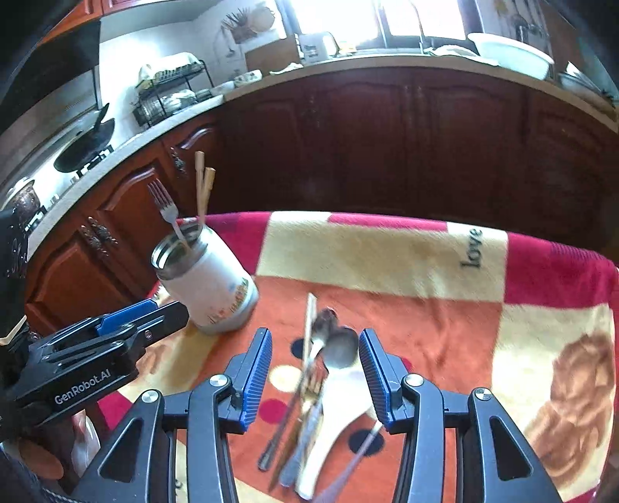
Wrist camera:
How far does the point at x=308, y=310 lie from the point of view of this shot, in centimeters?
Looks like 29.4 centimeters.

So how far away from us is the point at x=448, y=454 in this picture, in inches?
5.8 inches or so.

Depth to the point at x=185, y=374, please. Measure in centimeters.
It's 27.1 centimeters away.

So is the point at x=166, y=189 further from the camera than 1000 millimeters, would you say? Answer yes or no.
no

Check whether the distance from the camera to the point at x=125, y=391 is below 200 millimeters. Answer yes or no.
no

